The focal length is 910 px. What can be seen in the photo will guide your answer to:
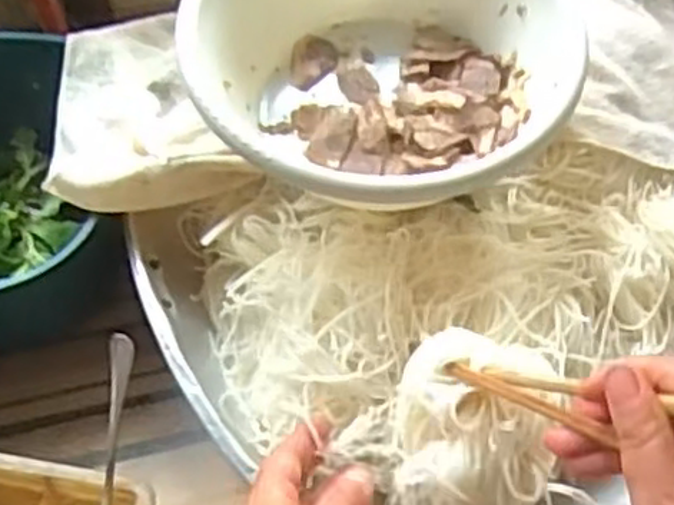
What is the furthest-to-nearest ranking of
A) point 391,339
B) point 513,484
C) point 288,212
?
point 288,212 > point 391,339 > point 513,484

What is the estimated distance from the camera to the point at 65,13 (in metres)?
0.818

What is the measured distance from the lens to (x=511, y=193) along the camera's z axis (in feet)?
1.996

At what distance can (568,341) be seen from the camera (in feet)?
1.779

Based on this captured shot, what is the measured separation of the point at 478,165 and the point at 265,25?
203mm

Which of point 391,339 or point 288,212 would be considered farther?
point 288,212

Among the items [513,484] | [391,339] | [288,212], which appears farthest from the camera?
[288,212]

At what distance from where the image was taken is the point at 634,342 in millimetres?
558

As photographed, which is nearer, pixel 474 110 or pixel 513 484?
pixel 513 484

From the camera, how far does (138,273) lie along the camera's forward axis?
2.069ft

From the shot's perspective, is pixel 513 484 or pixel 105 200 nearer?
pixel 513 484

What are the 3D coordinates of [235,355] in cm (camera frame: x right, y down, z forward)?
(-6.5, 6.7, 61.2)

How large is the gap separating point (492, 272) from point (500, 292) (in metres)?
0.021

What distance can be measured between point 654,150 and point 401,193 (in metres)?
0.192

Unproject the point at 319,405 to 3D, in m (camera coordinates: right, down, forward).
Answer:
(-0.009, 0.090, 0.549)

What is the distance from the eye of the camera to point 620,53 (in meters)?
0.673

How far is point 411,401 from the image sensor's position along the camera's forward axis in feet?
1.673

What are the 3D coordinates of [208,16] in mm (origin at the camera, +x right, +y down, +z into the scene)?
(-83, -155, 600)

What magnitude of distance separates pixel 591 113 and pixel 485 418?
0.247 meters

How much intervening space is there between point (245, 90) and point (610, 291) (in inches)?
11.33

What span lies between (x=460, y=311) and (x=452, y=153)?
0.121 meters

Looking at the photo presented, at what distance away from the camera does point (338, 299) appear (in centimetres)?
55.1

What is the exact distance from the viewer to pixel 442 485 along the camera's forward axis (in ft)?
1.608
